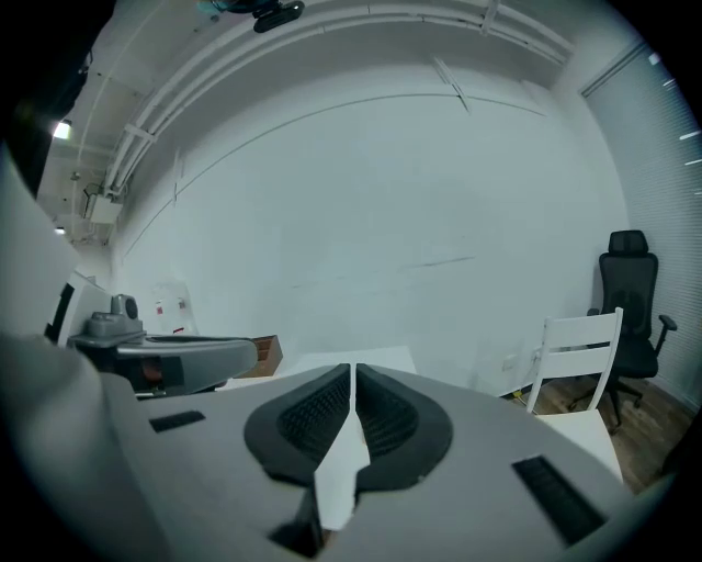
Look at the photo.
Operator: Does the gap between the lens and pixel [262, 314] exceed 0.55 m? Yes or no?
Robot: yes
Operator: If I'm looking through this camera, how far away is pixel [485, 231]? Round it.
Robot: approx. 0.73 m
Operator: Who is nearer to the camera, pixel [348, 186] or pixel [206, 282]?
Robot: pixel [348, 186]
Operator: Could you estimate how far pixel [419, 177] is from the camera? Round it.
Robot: approx. 0.76 m
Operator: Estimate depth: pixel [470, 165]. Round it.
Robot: approx. 0.69 m
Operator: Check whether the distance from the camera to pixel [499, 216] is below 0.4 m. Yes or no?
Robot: no
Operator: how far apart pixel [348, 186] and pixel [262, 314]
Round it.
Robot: approx. 0.93 m
